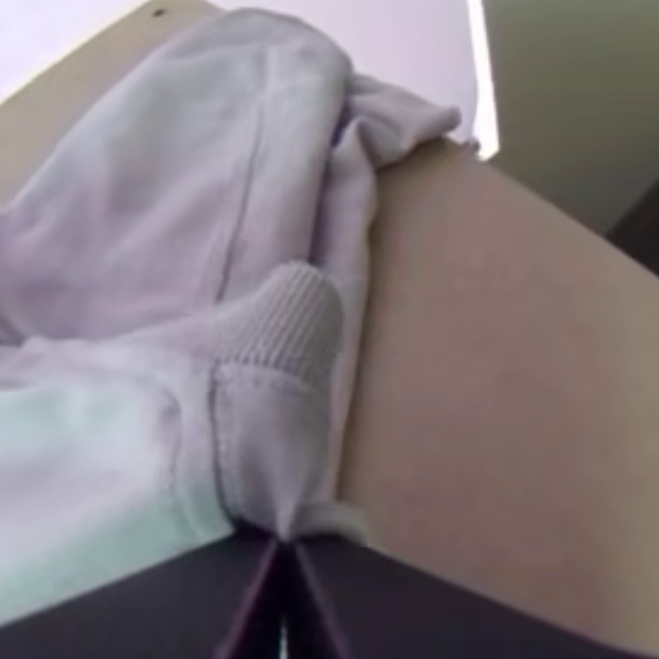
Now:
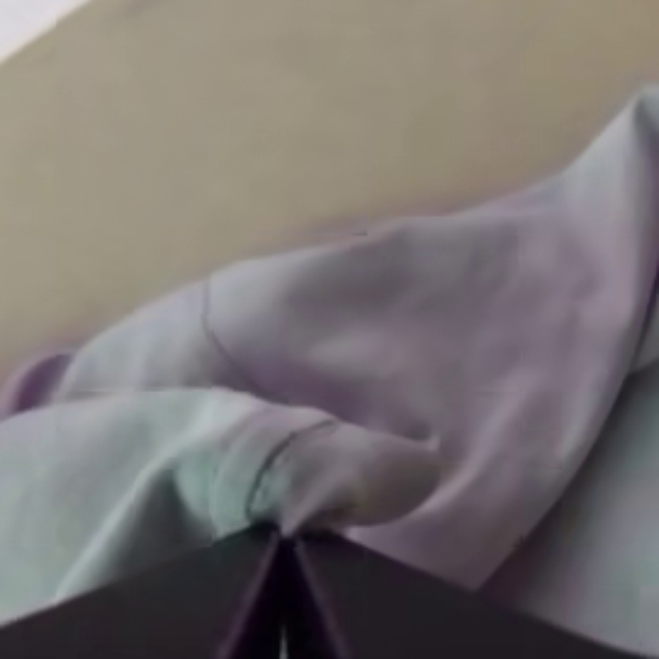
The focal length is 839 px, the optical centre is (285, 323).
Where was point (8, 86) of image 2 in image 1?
out of view
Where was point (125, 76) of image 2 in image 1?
out of view
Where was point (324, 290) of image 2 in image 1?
out of view
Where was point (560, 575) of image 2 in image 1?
out of view
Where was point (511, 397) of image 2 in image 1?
out of view
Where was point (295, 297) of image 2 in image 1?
out of view
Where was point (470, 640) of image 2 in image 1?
on the gripper
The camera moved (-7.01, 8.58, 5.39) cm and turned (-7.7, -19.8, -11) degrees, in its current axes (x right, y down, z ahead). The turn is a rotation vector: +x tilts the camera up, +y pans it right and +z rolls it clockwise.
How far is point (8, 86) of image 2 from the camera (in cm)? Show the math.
In image 1: out of view, so can't triangulate
Depth ≈ 39.4 cm
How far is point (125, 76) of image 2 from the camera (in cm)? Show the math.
In image 1: out of view, so can't triangulate
Depth ≈ 34.2 cm
